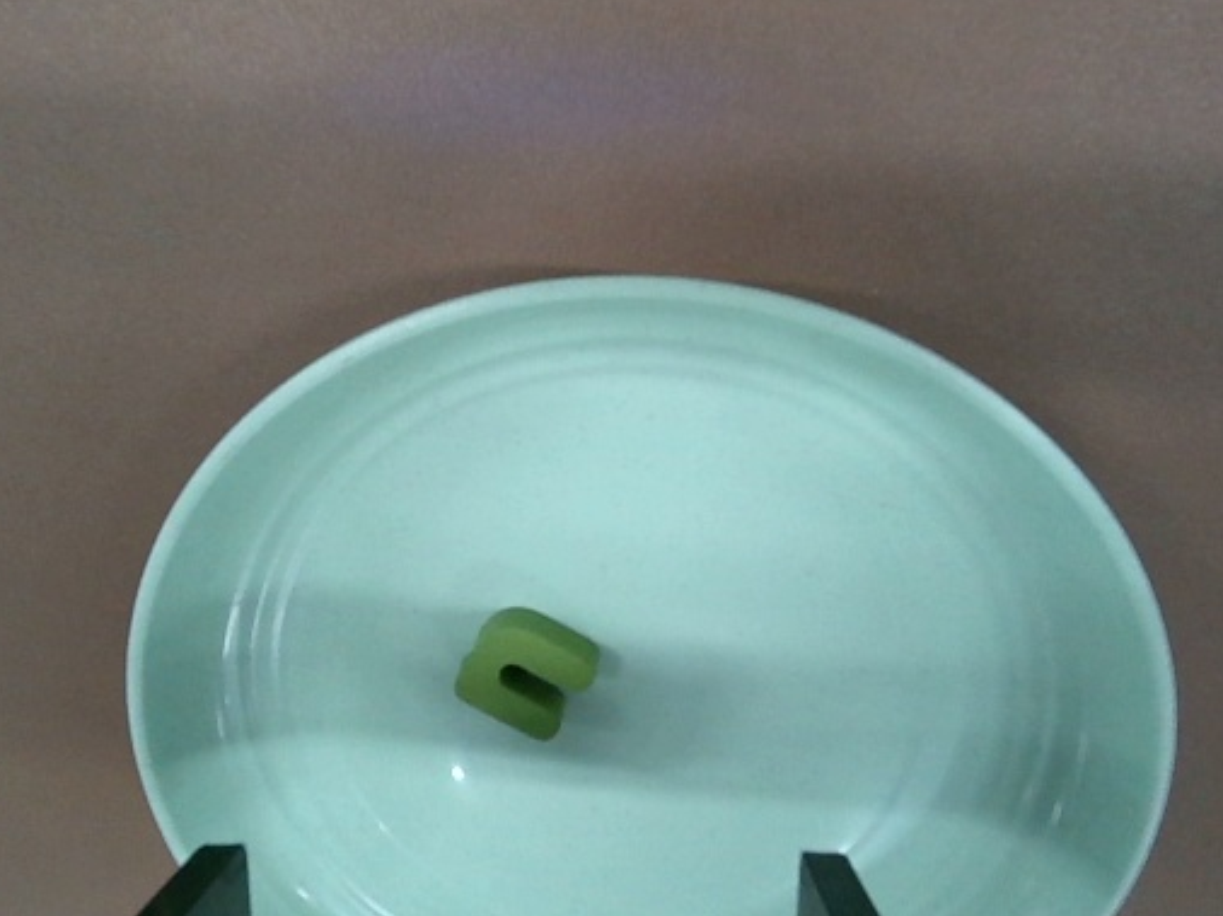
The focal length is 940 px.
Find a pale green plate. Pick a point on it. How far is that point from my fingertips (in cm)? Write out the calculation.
Where the fingertips would meet: pixel (531, 873), depth ≈ 16.4 cm
Pale green plate: pixel (868, 612), depth ≈ 18.5 cm
Forward = object depth - fingertip depth = 18.5 - 16.4 = 2.1 cm
Right of the fingertips ≈ 6.5 cm
Down from the fingertips ≈ -4.4 cm
Total distance = sqrt(forward^2 + right^2 + down^2) = sqrt(2.1^2 + 6.5^2 + (-4.4)^2) = 8.1 cm
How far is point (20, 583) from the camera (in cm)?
20.4
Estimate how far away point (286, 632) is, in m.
0.20
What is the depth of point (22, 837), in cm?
23.7
